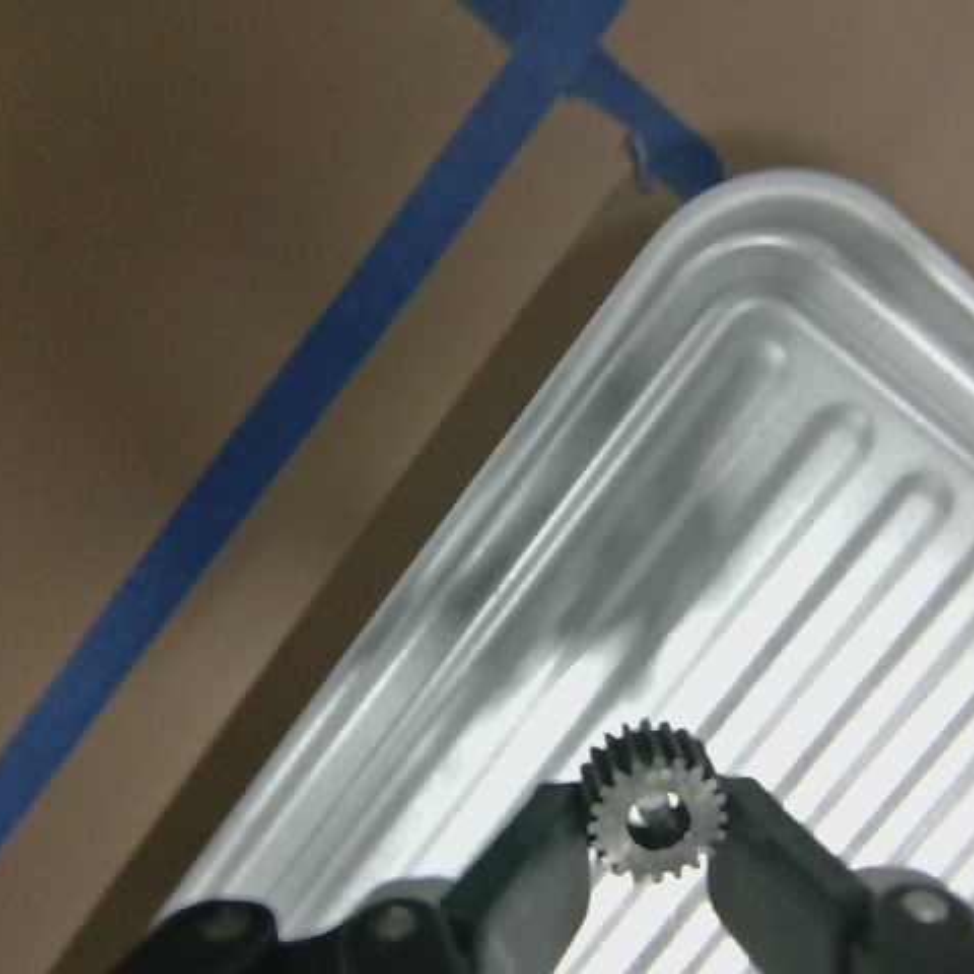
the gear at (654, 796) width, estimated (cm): 2
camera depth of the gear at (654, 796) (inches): 5
